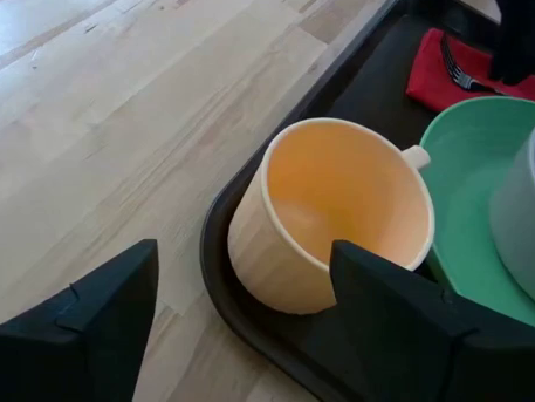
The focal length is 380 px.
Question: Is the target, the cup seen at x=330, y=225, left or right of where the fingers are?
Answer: right

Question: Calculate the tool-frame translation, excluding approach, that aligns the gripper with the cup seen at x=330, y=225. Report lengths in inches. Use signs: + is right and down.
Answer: (2.6, 1.9)

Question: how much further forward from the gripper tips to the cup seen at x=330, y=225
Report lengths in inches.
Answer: 5.2

